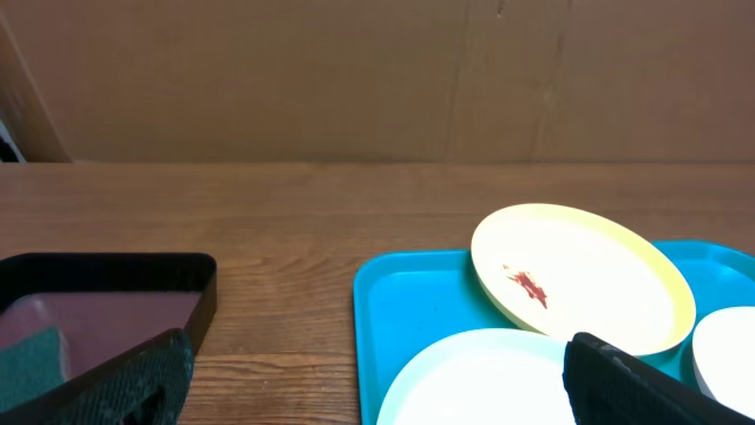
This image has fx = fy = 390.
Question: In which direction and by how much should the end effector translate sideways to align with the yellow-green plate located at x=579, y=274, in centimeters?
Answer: Right 19.4 cm.

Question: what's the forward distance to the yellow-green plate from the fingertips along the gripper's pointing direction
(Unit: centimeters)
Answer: Approx. 23.4 cm.

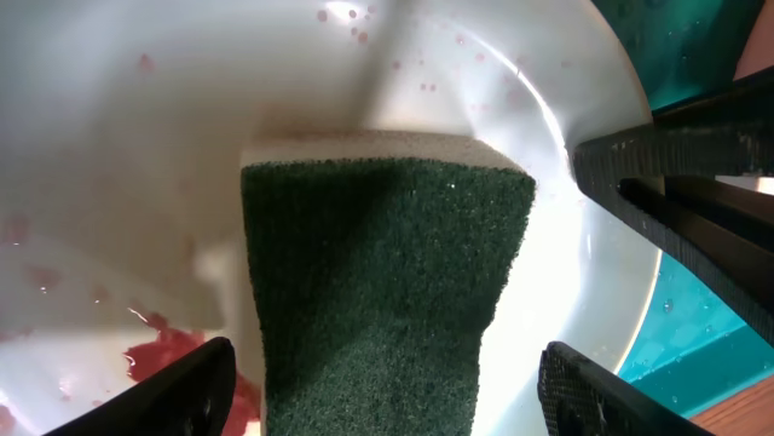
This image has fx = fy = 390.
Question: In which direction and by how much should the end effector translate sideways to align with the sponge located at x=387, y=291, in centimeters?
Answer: Right 0.1 cm.

